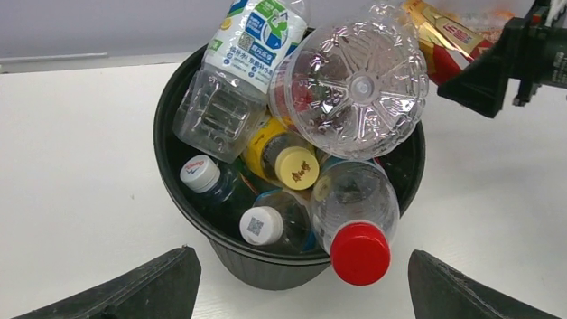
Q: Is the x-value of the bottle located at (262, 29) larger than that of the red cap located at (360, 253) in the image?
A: No
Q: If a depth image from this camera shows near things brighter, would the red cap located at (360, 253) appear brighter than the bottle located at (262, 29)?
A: Yes
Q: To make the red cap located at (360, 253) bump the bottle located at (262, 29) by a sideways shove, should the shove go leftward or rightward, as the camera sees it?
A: Leftward
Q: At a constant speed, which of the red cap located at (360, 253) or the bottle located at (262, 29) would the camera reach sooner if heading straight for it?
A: The red cap
